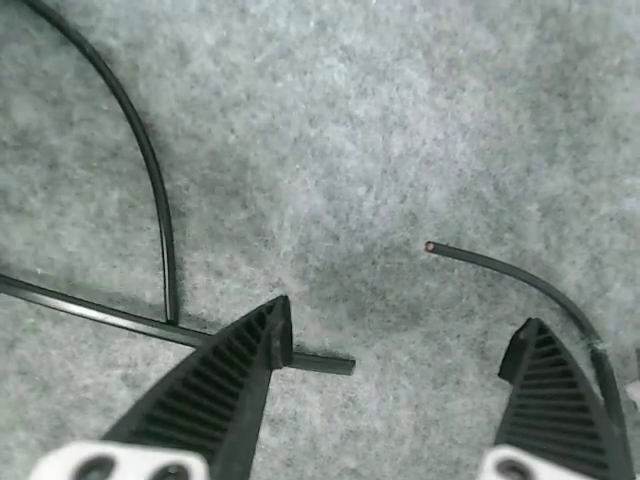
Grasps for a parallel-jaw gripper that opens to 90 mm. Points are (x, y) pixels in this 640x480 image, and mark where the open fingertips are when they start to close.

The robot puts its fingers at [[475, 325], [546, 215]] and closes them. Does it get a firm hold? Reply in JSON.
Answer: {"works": true}

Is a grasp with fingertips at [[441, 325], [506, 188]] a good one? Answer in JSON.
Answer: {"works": true}

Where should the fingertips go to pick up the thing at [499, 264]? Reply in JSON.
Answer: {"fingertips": [[493, 308], [531, 234]]}

